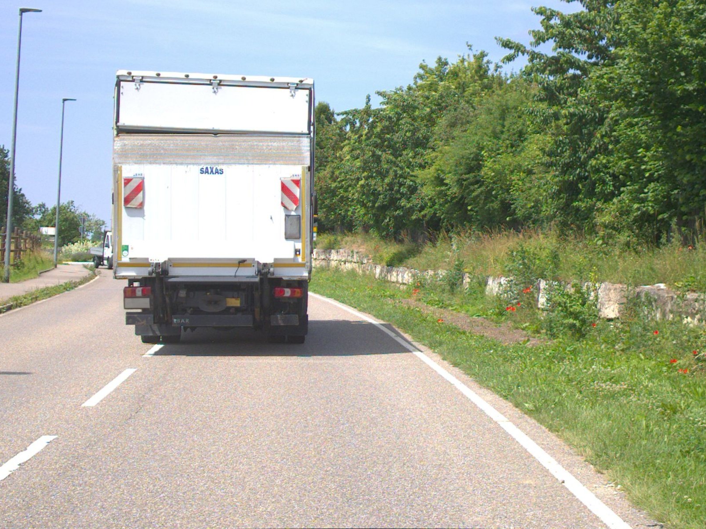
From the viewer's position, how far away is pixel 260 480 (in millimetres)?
9535

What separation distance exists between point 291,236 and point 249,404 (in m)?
5.36

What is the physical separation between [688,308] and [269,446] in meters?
9.78

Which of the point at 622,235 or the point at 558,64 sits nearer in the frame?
the point at 622,235

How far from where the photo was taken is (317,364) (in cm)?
1828

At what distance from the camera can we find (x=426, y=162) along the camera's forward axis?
170ft

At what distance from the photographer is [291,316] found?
19.0 m

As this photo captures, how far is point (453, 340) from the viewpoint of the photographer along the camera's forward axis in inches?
841

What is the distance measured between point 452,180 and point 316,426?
117 feet

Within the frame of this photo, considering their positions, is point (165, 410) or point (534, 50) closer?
point (165, 410)

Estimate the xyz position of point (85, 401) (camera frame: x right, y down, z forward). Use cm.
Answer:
(-245, 125, 1385)

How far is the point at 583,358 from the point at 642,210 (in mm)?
11066

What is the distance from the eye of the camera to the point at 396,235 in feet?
205

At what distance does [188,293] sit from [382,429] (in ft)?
31.0

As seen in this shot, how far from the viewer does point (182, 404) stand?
541 inches

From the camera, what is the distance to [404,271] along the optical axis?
52.8m

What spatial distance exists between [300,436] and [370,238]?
57232 mm

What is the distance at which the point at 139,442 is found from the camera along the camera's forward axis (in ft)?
36.7

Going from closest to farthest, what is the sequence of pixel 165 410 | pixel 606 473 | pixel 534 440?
pixel 606 473 → pixel 534 440 → pixel 165 410

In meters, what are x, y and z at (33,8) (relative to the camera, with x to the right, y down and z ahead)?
(-9.47, -7.56, 44.84)

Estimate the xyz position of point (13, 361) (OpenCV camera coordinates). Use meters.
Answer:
(-4.03, 1.15, 17.95)

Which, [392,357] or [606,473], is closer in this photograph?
[606,473]

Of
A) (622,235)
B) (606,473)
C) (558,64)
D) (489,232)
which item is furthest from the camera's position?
(489,232)
